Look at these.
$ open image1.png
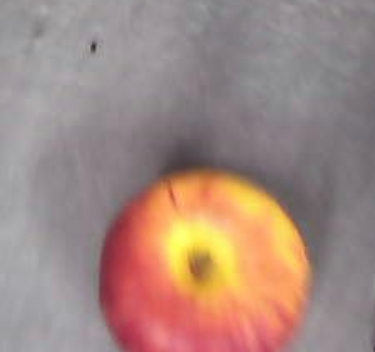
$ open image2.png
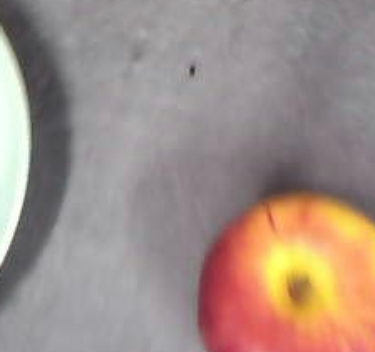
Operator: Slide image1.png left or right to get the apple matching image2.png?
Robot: Right.
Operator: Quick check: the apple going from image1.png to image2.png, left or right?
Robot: Right.
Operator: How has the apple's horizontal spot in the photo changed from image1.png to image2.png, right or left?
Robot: Right.
